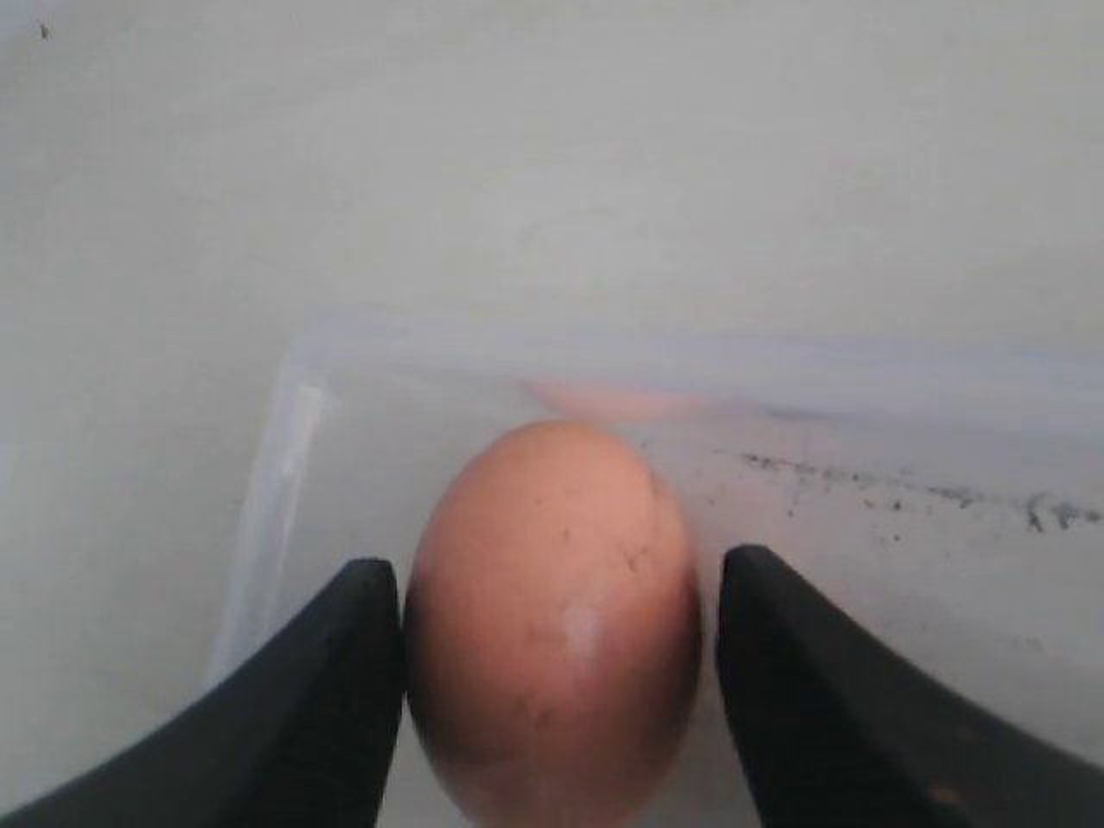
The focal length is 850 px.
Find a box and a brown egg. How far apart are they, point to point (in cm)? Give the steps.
Box: at (925, 482), depth ≈ 12.2 cm
Brown egg: at (554, 616), depth ≈ 10.2 cm
Offset across the image ≈ 5.5 cm
Depth offset = 12.2 − 10.2 = 2.0 cm
Distance = √(offset across the image² + depth offset²) = √(5.5² + 2.0²) = 5.9 cm
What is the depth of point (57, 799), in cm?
6.6
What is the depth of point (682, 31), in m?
0.18
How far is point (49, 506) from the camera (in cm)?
31.6
